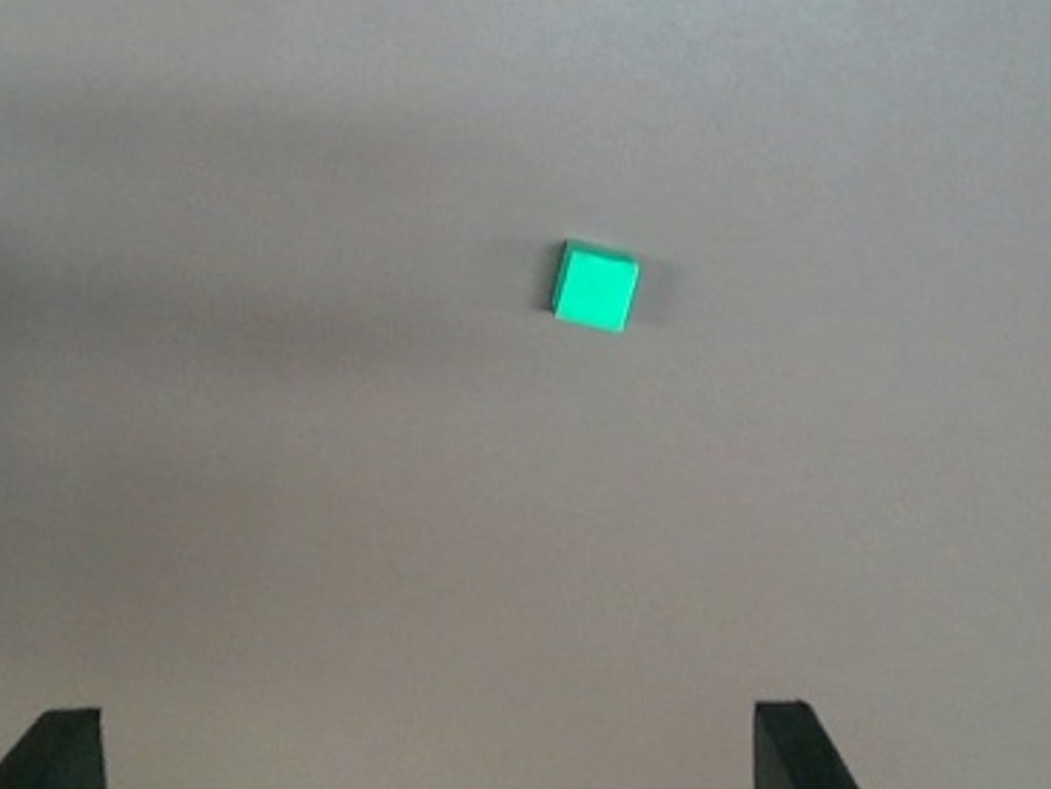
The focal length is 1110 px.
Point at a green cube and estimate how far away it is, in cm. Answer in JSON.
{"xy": [596, 283], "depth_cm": 55.9}
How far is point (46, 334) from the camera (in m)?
0.601
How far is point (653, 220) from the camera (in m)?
0.584
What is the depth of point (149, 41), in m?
0.558
